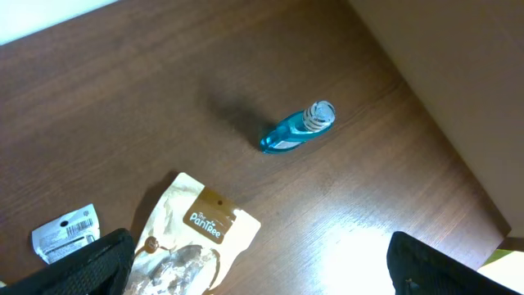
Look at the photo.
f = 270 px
In 3D, how far are the fingertips from the cream packet at [199, 232]?
1. 227.5 cm 2. 61.2 cm 3. 118.0 cm 4. 31.8 cm
-> 4.
To grab the blue bottle, do I steer left or right?
1. right 2. left
-> 1.
For the barcode at [86, 224], what's the left/right correction for the gripper?
1. right: 25.0 cm 2. left: 25.0 cm
-> 2.
How far does the arm still need to advance before the fingertips are even with the blue bottle?
1. 23.9 cm 2. 14.4 cm 3. 8.7 cm 4. 5.3 cm
-> 1.
Along the gripper's forward direction, how far do the fingertips have left to the barcode at [86, 224]?
1. 22.3 cm 2. 33.7 cm
-> 1.
